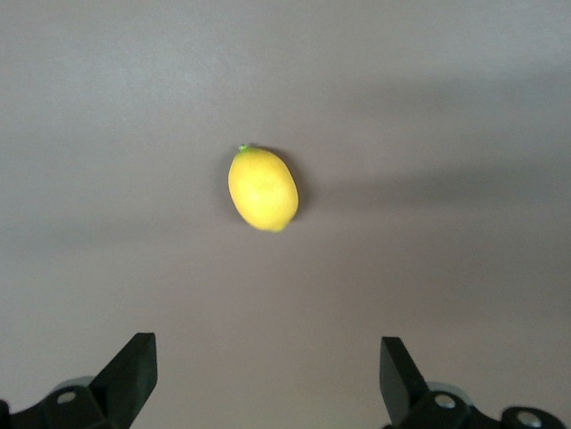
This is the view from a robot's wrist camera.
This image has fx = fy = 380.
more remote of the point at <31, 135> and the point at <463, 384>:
the point at <463, 384>
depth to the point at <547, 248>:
403 mm
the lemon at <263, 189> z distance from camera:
344 mm
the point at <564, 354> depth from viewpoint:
442 mm
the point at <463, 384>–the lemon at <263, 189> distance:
348 mm
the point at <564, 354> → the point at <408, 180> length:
292 mm
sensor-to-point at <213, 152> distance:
385 mm
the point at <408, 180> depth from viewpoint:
386 mm
